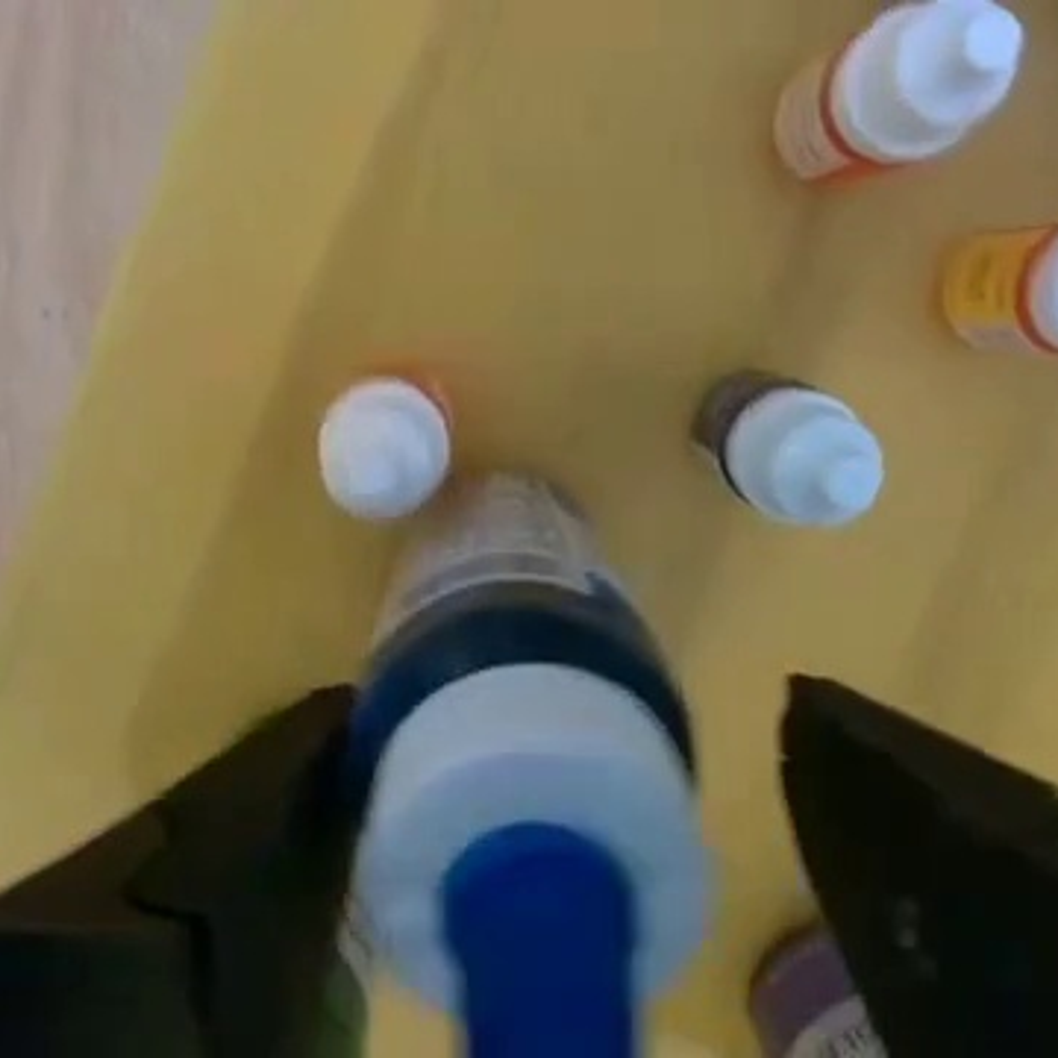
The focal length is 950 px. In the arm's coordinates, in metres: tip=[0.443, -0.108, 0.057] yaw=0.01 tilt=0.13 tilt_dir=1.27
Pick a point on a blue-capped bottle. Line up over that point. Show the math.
Blue-capped bottle: at (530, 709)
Spot straight below the gripper: (562, 704)
Gap right in the image ≈ -0.006 m
Gap up in the image ≈ 0.012 m
Image right, in the arm's axes = (cos(yaw), sin(yaw)) = (cos(0.01), sin(0.01)) = (1.000, 0.010)
Image up, in the arm's axes = (-sin(yaw), cos(yaw)) = (-0.010, 1.000)
Move = gap right × image right + gap up × image up = -0.006 × (1.000, 0.010) + 0.012 × (-0.010, 1.000) = (-0.006, 0.012) m
New position = tip + move = (0.443, -0.108) + (-0.006, 0.012) = (0.437, -0.096) m
Length of the move = √((-0.006)² + 0.012²) = 0.013 m
Lined up before moving (within 0.02 m)? 0.013 < 0.02, so yes
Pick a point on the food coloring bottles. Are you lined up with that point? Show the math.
Food coloring bottles: at (1056, 280)
Spot straight below the gripper: (562, 704)
Gap right in the image ≈ 0.069 m
Gap up in the image ≈ 0.048 m
Image right, in the arm's axes = (cos(yaw), sin(yaw)) = (cos(0.01), sin(0.01)) = (1.000, 0.010)
Image up, in the arm's axes = (-sin(yaw), cos(yaw)) = (-0.010, 1.000)
Move = gap right × image right + gap up × image up = 0.069 × (1.000, 0.010) + 0.048 × (-0.010, 1.000) = (0.069, 0.049) m
New position = tip + move = (0.443, -0.108) + (0.069, 0.049) = (0.512, -0.059) m
Length of the move = √(0.069² + 0.049²) = 0.085 m
Lined up (within 0.02 m)? 0.085 ≥ 0.02, so no
